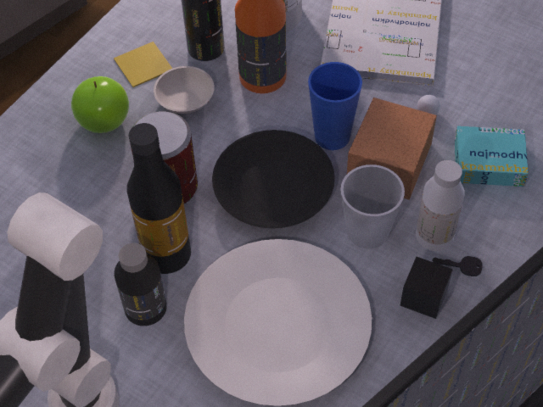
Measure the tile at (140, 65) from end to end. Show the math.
Actual span ~ 6.3 cm
Endpoints: (123, 73), (163, 55)
Span in pixels = sqrt((163 - 123)**2 + (73 - 55)**2) = 44 px
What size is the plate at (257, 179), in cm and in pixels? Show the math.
Actual span ~ 15.4 cm
Endpoints: (212, 179), (334, 179)
Span in pixels = 334 - 212 = 122 px
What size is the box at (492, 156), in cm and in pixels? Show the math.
Actual span ~ 8.9 cm
Endpoints: (455, 154), (526, 158)
Span in pixels = sqrt((526 - 455)**2 + (158 - 154)**2) = 71 px
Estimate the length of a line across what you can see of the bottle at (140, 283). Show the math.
Actual span ~ 4.8 cm
Endpoints: (118, 289), (160, 279)
Span in pixels = sqrt((160 - 118)**2 + (289 - 279)**2) = 43 px
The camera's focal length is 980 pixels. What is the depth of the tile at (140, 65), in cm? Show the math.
Distance = focal length * actual span / span in pixels = 980 * 6.3 / 44 = 140.3 cm
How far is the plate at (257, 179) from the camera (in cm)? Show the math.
Distance = focal length * actual span / span in pixels = 980 * 15.4 / 122 = 123.7 cm
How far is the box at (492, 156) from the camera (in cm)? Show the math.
Distance = focal length * actual span / span in pixels = 980 * 8.9 / 71 = 122.8 cm
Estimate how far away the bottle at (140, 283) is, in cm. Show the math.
Distance = focal length * actual span / span in pixels = 980 * 4.8 / 43 = 109.4 cm
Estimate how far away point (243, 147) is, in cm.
127.6
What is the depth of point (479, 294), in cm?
116.4
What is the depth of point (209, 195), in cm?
125.5
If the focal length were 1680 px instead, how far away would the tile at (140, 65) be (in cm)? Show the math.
Distance = focal length * actual span / span in pixels = 1680 * 6.3 / 44 = 240.5 cm
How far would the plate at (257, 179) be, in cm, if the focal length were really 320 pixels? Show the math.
Distance = focal length * actual span / span in pixels = 320 * 15.4 / 122 = 40.4 cm
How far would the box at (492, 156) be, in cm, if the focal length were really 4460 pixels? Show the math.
Distance = focal length * actual span / span in pixels = 4460 * 8.9 / 71 = 559.1 cm
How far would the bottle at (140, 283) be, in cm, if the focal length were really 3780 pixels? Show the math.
Distance = focal length * actual span / span in pixels = 3780 * 4.8 / 43 = 422.0 cm
